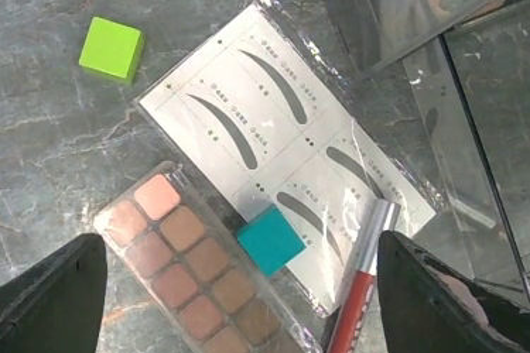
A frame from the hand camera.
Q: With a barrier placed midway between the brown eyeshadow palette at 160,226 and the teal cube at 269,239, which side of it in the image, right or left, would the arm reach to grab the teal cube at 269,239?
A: right
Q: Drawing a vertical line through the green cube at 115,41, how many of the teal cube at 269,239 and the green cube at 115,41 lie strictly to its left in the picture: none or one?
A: none
